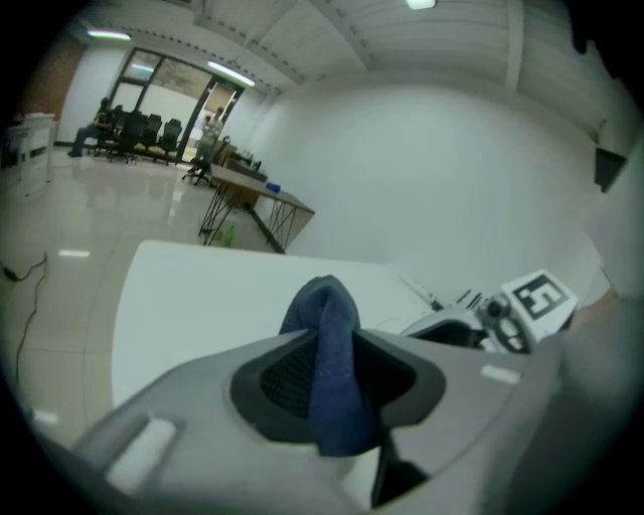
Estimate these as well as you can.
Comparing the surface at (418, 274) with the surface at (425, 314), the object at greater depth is the surface at (418, 274).
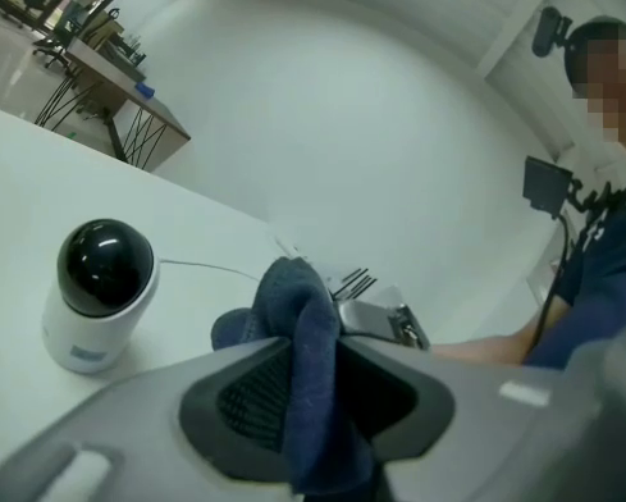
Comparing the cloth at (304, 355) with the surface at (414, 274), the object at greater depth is the surface at (414, 274).
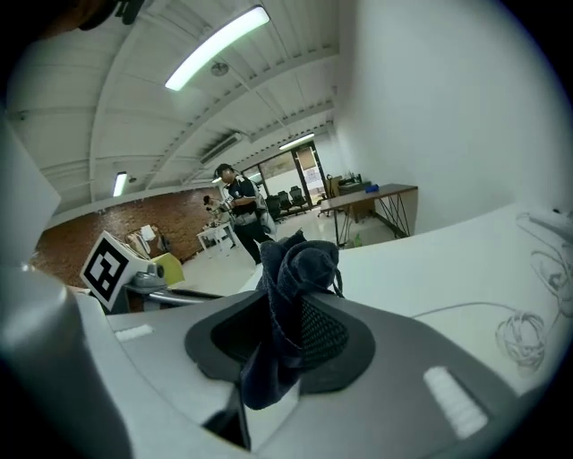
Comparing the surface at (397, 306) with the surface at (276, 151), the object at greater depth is the surface at (276, 151).
